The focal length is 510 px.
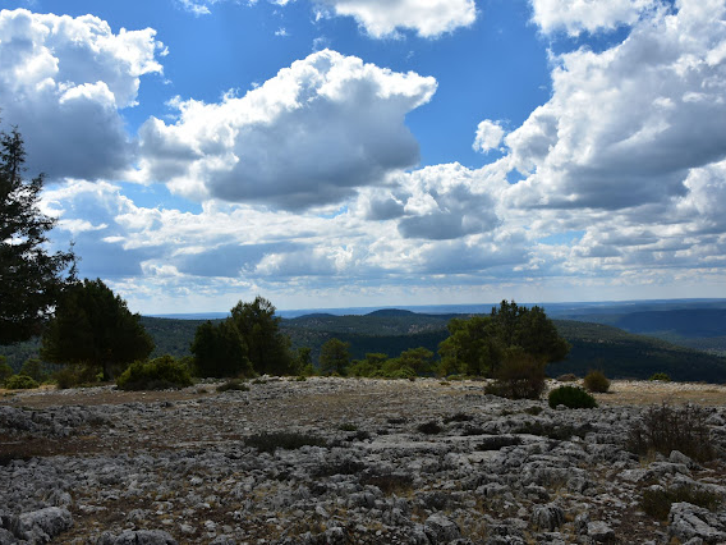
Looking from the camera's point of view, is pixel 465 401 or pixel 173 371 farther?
pixel 173 371

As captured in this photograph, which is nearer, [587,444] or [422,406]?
[587,444]

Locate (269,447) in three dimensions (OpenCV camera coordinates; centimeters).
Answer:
(-237, 442, 1292)

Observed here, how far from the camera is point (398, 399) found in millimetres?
26757

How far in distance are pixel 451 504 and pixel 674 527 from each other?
3016 mm

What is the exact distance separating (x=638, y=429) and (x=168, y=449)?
12.0 m

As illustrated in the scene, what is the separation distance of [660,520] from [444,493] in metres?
3.16

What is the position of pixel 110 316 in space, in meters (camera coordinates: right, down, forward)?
(-22.30, 3.93, 45.36)

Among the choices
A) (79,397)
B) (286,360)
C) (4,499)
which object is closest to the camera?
(4,499)

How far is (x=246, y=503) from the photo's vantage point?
8271 mm

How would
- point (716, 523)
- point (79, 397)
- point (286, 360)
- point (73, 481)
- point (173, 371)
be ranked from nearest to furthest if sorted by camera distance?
point (716, 523) < point (73, 481) < point (79, 397) < point (173, 371) < point (286, 360)

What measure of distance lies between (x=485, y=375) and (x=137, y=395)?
39778 mm

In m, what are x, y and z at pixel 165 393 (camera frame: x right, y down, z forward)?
(-11.92, 7.32, 30.97)

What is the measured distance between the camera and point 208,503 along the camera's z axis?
27.9 ft

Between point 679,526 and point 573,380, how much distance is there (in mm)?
37911

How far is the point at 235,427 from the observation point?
17.9 meters

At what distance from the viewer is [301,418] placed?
19776 mm

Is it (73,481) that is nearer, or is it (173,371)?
(73,481)

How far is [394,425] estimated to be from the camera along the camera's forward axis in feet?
56.4

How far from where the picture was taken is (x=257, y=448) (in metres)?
13.0

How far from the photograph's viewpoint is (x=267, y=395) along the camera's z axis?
2875cm

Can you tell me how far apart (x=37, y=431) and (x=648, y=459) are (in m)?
16.9

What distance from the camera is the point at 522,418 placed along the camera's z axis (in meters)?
16.7
